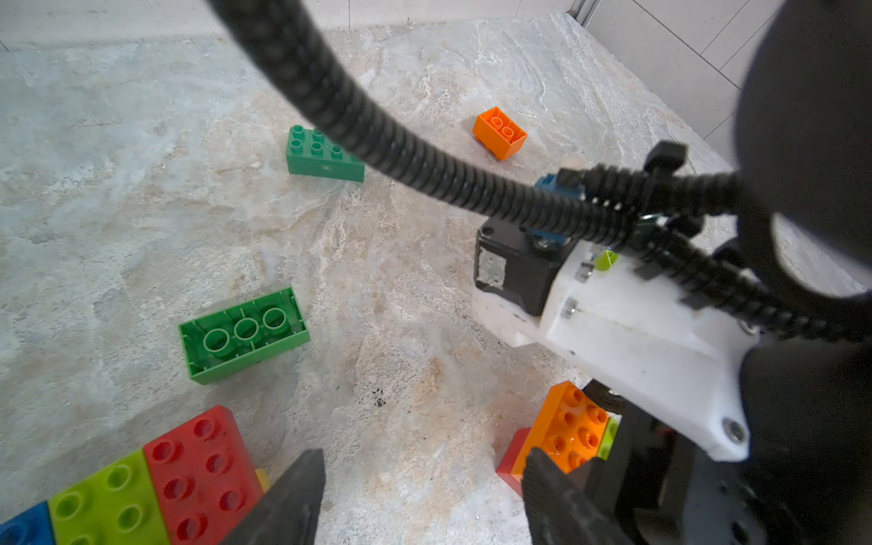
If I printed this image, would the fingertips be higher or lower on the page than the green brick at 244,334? lower
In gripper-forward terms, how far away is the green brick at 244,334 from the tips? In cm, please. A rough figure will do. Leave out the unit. 9
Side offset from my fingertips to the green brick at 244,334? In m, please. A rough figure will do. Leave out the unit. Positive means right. -0.11
